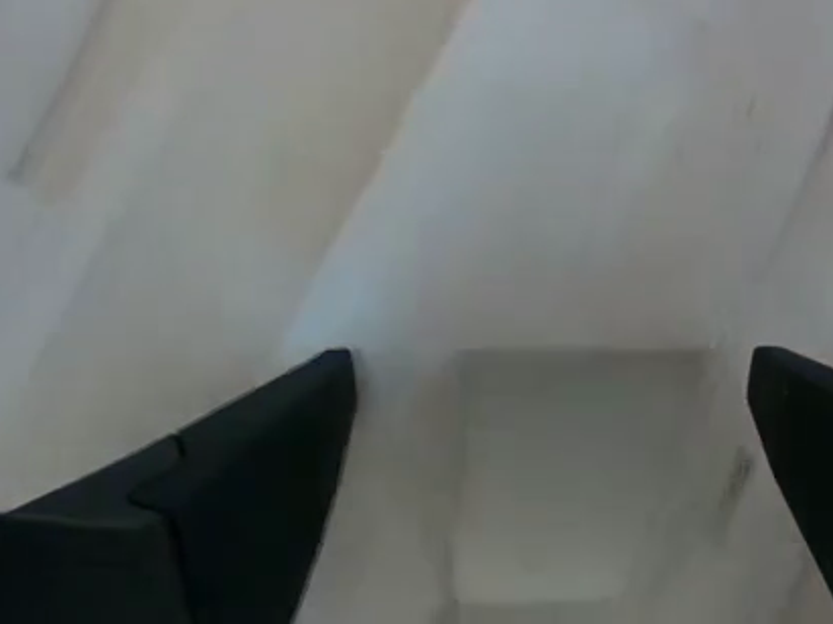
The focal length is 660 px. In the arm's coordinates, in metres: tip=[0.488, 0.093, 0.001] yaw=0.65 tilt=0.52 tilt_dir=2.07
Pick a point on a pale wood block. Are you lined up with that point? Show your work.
Pale wood block: at (578, 471)
Where the gripper would land: (548, 380)
Error right in the image ≈ 0.006 m
Error up in the image ≈ -0.016 m
Image right, in the arm's axes = (cos(yaw), sin(yaw)) = (cos(0.65), sin(0.65)) = (0.796, 0.605)
Image up, in the arm's axes = (-sin(yaw), cos(yaw)) = (-0.605, 0.796)
Move = error right × image right + error up × image up = 0.006 × (0.796, 0.605) + (-0.016) × (-0.605, 0.796) = (0.014, -0.009) m
Target = tip + move = (0.488, 0.093) + (0.014, -0.009) = (0.502, 0.084) m
Distance to move = √(0.014² + (-0.009)²) = 0.017 m
Lined up (within 0.02 m)? 0.017 < 0.02, so yes
